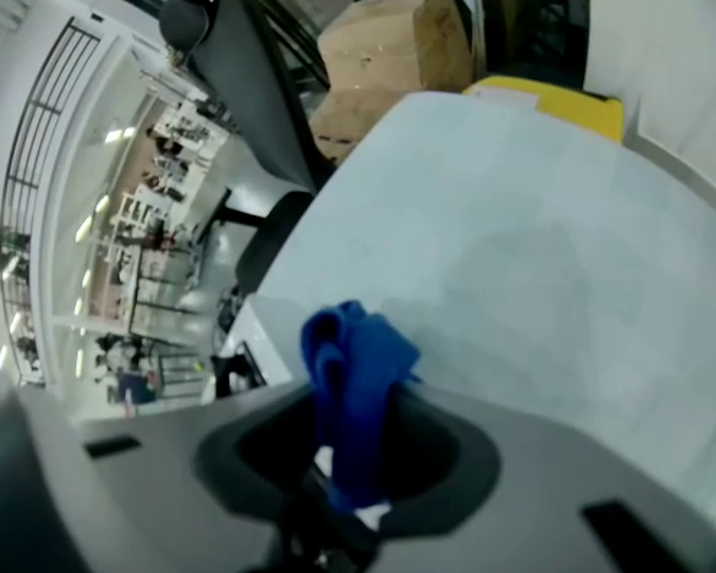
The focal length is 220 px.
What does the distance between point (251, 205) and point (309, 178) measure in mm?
1856

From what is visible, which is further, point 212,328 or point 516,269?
point 212,328

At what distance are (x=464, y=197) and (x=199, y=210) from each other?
3.927 m

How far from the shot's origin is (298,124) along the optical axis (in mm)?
287

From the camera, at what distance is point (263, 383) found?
135 mm

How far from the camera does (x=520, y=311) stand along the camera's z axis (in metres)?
0.134

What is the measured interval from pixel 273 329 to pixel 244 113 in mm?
524

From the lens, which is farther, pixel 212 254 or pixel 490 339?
pixel 212 254

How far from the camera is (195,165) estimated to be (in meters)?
3.563

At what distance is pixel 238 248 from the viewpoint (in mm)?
1818

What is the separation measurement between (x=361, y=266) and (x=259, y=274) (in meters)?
0.653

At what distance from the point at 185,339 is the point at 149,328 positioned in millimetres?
2489

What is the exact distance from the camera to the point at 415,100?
8.51 inches

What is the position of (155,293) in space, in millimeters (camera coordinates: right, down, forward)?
(-4041, 203, 3387)

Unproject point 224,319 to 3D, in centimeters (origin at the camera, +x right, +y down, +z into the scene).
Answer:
(-100.6, 26.2, 148.6)

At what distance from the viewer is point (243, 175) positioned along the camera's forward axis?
219.2cm

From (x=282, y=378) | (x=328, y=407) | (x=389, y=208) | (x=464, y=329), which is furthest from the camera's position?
(x=389, y=208)

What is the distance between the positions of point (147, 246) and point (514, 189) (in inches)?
168.59

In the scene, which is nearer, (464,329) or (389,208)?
(464,329)

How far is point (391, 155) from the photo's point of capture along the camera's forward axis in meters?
0.218

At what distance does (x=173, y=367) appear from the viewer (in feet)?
6.666

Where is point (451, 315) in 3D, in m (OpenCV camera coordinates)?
(0.071, 0.022, 0.159)

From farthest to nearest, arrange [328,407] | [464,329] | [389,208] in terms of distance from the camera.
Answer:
1. [389,208]
2. [464,329]
3. [328,407]
